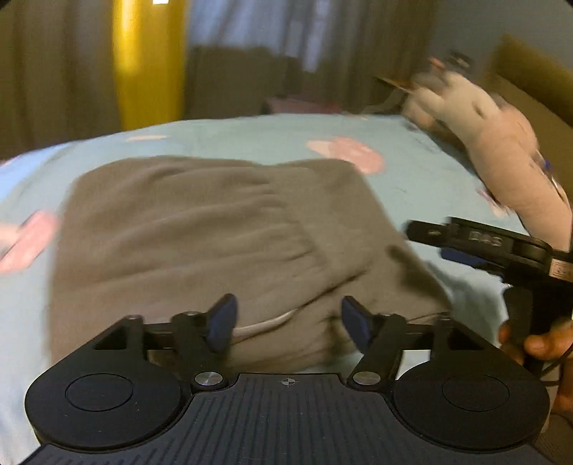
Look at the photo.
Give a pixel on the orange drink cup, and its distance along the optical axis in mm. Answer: This image doesn't seem to have an orange drink cup in it.
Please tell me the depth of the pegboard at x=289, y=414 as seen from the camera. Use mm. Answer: I can't tell, because I don't see any pegboard.
